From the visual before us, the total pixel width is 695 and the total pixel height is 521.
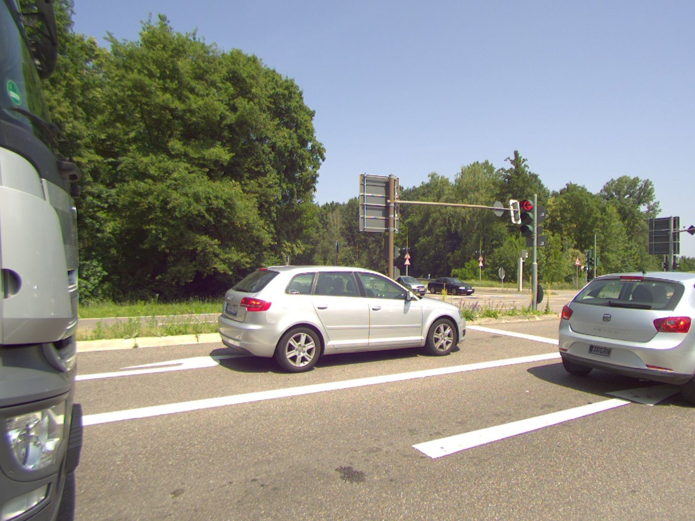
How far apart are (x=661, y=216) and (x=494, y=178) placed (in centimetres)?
3814

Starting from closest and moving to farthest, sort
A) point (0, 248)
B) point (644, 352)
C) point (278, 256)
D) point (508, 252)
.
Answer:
point (0, 248) < point (644, 352) < point (278, 256) < point (508, 252)

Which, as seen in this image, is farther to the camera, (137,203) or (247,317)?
(137,203)

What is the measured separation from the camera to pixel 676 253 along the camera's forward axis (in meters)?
37.7

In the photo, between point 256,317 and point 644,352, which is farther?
point 256,317

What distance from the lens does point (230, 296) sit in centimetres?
623

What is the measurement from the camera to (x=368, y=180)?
924 inches

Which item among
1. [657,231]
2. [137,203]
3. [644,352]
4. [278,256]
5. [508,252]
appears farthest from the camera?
[508,252]

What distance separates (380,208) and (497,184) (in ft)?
194

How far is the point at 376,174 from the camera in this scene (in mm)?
23548

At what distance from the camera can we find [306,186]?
3271 cm

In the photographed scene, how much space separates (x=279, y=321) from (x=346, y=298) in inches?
41.0

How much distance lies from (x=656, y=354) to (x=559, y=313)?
4.07 ft

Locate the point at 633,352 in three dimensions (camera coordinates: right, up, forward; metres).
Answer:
(3.23, -1.00, 4.95)

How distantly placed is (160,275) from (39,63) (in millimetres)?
25484

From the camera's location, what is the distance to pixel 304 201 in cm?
3803

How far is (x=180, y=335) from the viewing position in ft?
25.9

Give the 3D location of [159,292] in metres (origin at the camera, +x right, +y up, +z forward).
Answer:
(-10.60, -1.75, 25.05)

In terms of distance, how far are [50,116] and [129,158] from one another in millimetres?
26038

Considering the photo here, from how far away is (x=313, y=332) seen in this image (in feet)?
20.4

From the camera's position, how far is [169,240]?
71.6 ft

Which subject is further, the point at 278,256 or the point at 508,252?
the point at 508,252

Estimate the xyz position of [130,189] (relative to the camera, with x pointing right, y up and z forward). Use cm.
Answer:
(-1007, 319, 2067)
